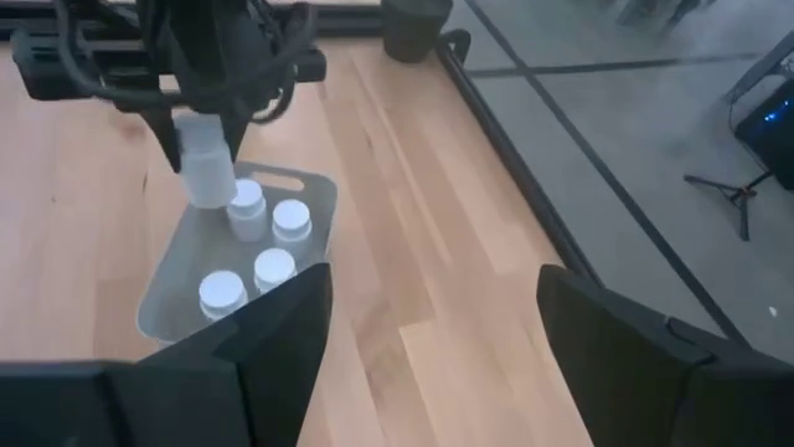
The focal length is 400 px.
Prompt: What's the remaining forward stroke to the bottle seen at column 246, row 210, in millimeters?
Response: 290

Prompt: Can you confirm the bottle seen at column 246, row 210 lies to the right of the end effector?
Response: No.

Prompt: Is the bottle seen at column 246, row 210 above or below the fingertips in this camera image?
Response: Above.

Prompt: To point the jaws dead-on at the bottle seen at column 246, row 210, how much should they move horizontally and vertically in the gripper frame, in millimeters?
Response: left: 165, down: 77

